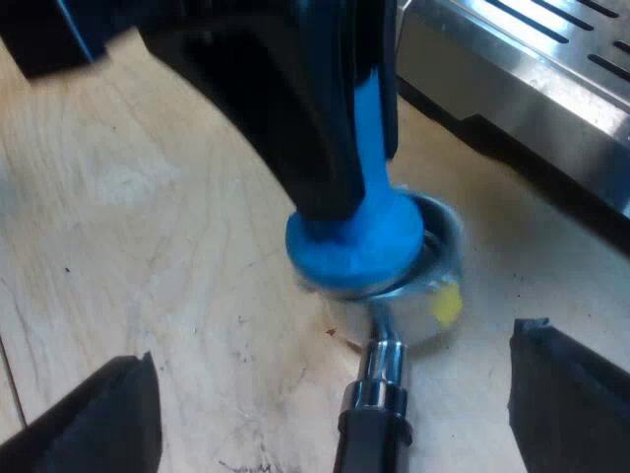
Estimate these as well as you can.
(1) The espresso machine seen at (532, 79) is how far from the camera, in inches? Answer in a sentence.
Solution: The estimated depth of the espresso machine seen at (532, 79) from the camera is 10.2 inches.
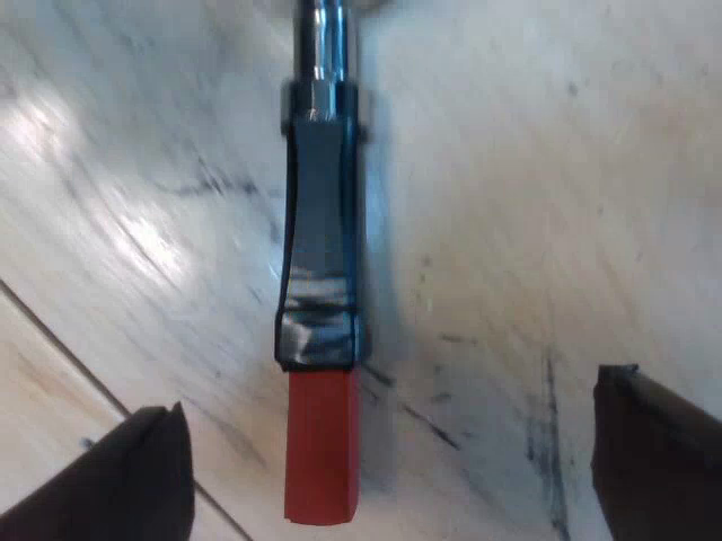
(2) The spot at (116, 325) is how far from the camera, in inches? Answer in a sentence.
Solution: The estimated depth of the spot at (116, 325) from the camera is 8.7 inches.
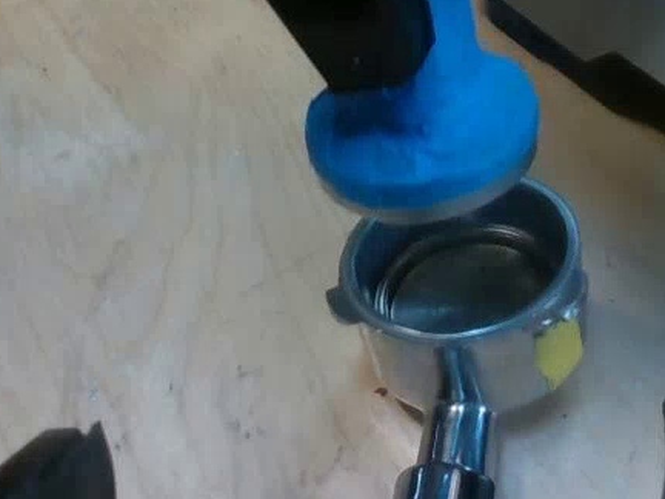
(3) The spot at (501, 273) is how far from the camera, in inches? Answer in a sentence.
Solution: The estimated depth of the spot at (501, 273) from the camera is 9.8 inches.
